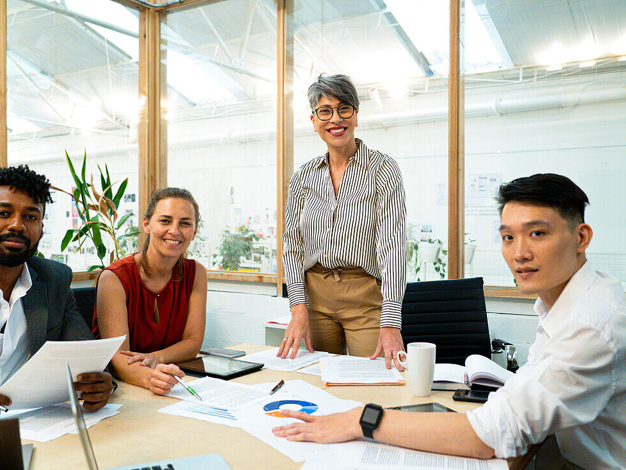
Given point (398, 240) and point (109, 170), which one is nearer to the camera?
point (398, 240)

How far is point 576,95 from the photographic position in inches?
129

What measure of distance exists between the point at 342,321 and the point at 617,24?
2643mm

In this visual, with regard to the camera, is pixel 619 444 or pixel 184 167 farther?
pixel 184 167

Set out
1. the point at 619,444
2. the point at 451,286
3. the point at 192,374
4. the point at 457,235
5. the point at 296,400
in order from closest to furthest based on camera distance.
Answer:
1. the point at 619,444
2. the point at 296,400
3. the point at 192,374
4. the point at 451,286
5. the point at 457,235

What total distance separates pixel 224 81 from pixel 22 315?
3.33 meters

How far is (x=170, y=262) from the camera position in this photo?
2.07 m

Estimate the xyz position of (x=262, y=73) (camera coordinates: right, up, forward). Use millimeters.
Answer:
(-437, 1394, 4350)

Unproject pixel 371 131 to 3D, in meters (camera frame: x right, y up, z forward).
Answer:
(0.45, 0.80, 3.91)

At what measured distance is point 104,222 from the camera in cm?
431

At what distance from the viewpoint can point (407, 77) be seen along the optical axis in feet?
12.3

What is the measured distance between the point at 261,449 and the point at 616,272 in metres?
2.90

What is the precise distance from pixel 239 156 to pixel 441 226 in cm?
190

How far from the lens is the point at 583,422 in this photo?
1.00m

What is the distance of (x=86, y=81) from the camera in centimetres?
448

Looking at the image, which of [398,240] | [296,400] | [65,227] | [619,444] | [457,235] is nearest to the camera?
[619,444]

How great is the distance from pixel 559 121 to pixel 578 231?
8.02 ft

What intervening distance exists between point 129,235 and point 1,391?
10.4 feet

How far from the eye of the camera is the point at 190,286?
213 centimetres

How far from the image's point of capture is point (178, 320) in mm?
2030

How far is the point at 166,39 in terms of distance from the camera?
4780 mm

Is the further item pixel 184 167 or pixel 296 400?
pixel 184 167

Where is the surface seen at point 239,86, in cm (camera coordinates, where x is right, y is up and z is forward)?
(-65, 131, 446)
